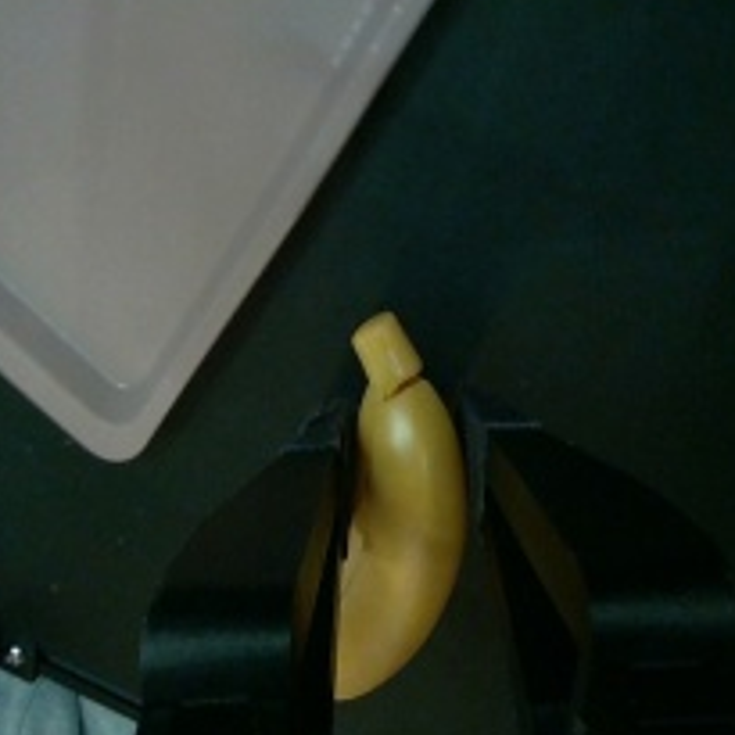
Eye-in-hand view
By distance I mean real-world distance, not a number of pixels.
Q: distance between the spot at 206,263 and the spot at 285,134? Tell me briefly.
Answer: 37 mm
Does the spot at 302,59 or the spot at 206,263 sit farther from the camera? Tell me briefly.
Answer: The spot at 206,263 is farther.
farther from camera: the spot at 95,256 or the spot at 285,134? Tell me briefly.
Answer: Farther: the spot at 95,256
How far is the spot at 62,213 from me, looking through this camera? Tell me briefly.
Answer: Somewhere near 164 mm.
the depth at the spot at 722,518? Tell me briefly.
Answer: That's 154 mm.
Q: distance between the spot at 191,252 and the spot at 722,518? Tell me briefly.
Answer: 159 mm or so.
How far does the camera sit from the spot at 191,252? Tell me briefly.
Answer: Roughly 160 mm from the viewpoint.
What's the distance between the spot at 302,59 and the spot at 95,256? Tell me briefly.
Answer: It comes to 78 mm.
